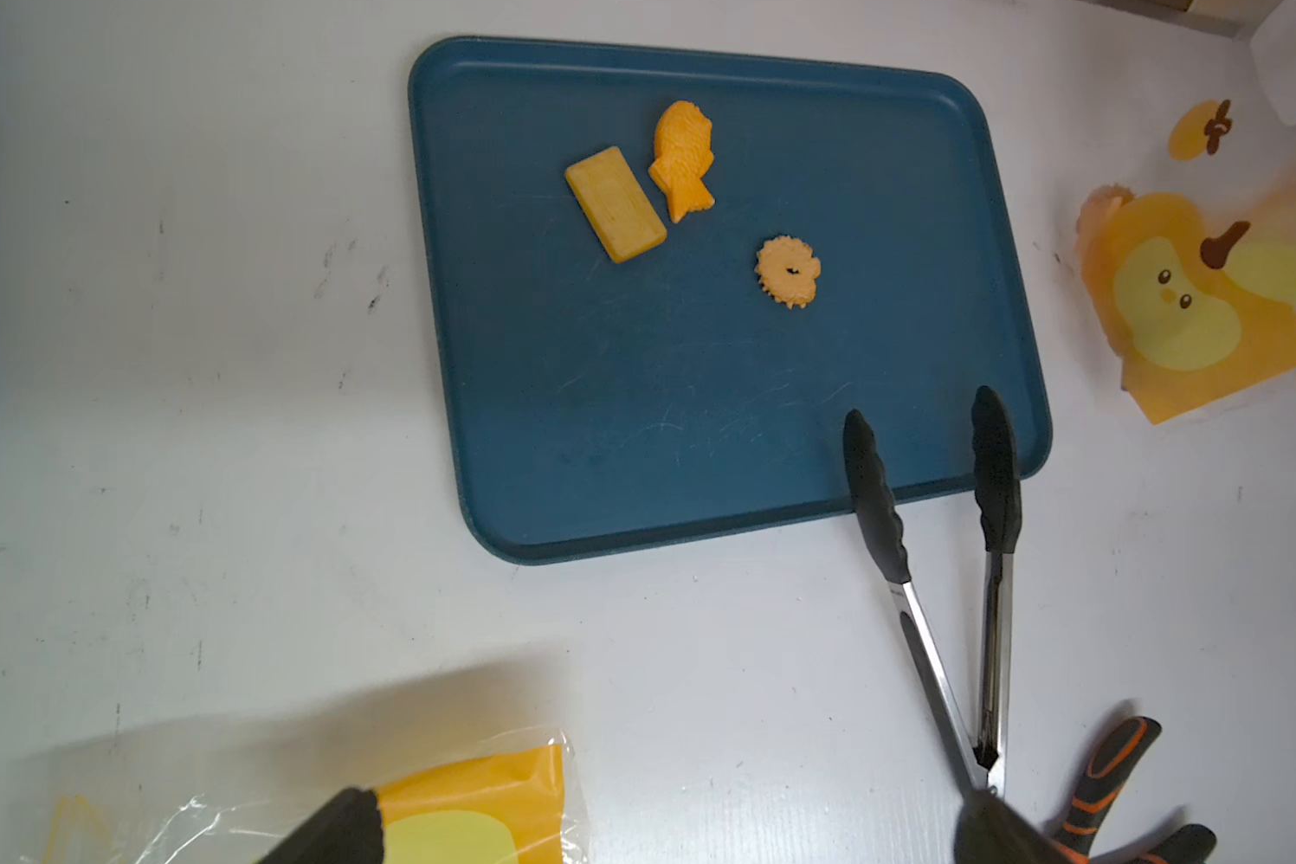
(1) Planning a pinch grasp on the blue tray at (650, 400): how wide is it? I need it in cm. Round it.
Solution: Edge to edge, the blue tray at (650, 400) spans 27 centimetres.
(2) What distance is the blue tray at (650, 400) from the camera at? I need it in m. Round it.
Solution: The range from the camera to the blue tray at (650, 400) is 0.32 metres.
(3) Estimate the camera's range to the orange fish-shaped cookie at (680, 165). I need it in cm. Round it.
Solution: The orange fish-shaped cookie at (680, 165) lies at roughly 33 centimetres from the camera.
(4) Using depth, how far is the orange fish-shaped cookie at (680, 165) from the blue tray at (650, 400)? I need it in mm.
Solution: distance from the orange fish-shaped cookie at (680, 165) to the blue tray at (650, 400) is roughly 128 millimetres
